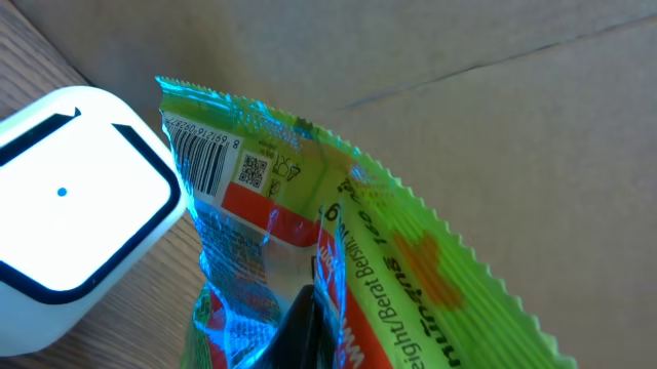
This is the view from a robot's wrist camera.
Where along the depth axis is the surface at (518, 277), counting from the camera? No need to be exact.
Roughly 0.29 meters.
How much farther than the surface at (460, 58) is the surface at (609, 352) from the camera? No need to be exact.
It's 0.14 meters farther away.
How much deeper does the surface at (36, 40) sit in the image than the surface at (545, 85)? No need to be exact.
Approximately 0.05 meters.
